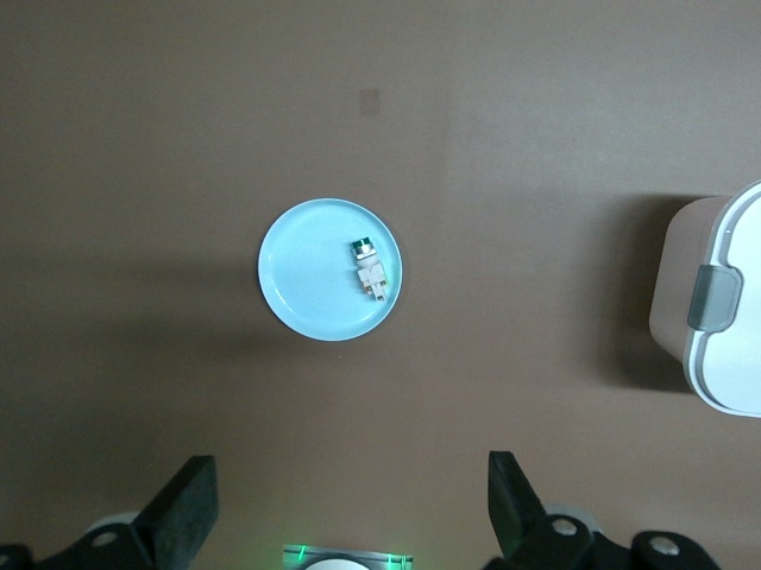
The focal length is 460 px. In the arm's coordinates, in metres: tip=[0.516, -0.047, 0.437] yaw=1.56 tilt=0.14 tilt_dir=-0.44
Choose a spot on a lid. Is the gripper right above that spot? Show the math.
Lid: pixel (722, 355)
Spot straight below the gripper: (396, 265)
Error right in the image: about 0.323 m
Error up in the image: about -0.071 m
Image right, in the arm's axes = (cos(yaw), sin(yaw)) = (cos(1.56), sin(1.56)) = (0.011, 1.000)
Image up, in the arm's axes = (-sin(yaw), cos(yaw)) = (-1.000, 0.011)
Move = error right * image right + error up * image up = 0.323 * (0.011, 1.000) + (-0.071) * (-1.000, 0.011) = (0.075, 0.322) m
Target = tip + move = (0.516, -0.047) + (0.075, 0.322) = (0.591, 0.275) m
Distance to move = sqrt(0.075^2 + 0.322^2) = 0.331 m
Lined up (within 0.02 m)? 0.331 >= 0.02, so no
